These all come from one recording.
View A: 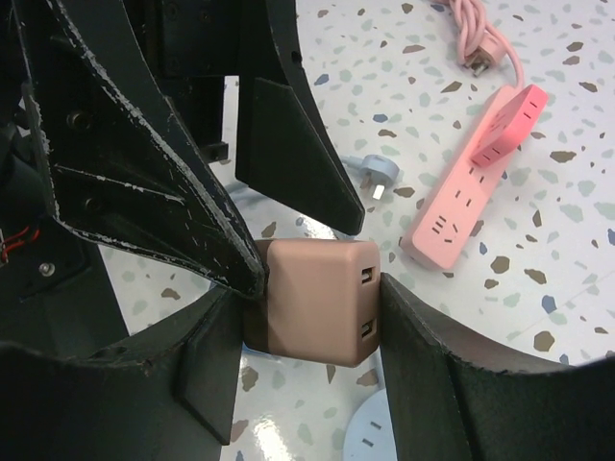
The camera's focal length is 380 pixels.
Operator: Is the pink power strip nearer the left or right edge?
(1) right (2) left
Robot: 1
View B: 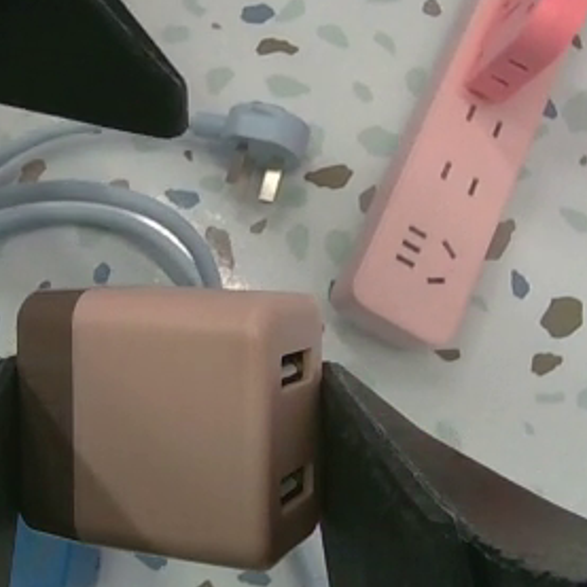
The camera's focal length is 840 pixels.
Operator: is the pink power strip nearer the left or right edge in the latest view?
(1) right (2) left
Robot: 1
